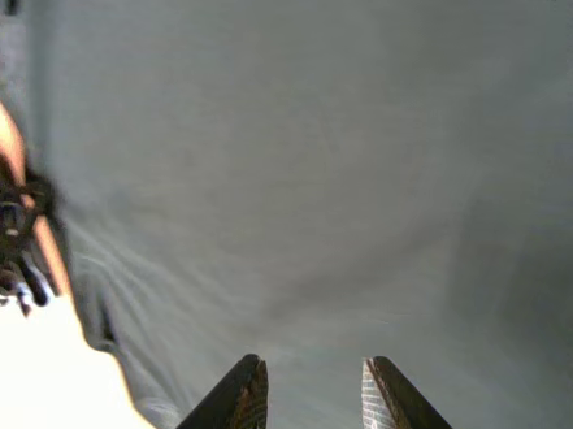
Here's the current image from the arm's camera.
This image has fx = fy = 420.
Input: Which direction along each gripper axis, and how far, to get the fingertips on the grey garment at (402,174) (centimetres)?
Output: right: 3.0, up: 2.6, forward: 6.8
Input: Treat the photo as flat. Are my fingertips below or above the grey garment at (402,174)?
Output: Below.
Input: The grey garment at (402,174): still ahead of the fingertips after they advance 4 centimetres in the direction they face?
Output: Yes.
